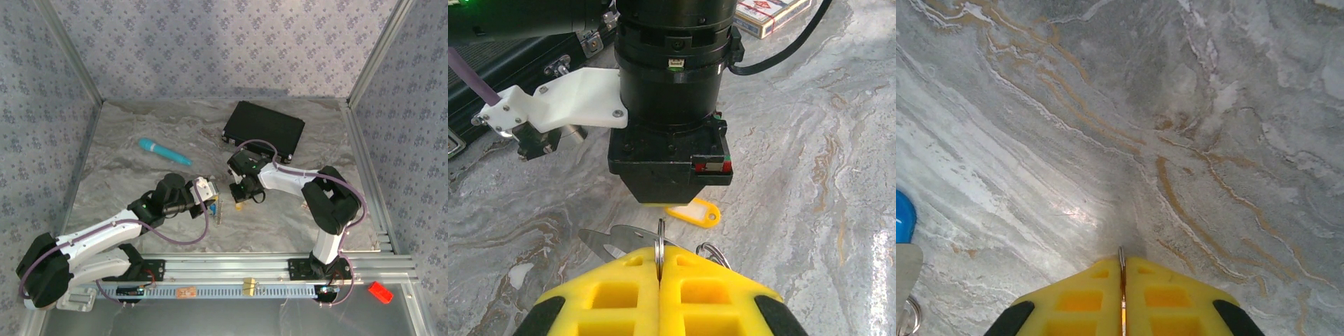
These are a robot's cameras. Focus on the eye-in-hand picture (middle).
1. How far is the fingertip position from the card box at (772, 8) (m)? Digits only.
0.362
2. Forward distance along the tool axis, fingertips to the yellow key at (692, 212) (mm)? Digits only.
129
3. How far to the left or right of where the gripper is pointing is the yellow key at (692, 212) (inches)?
1.1 right
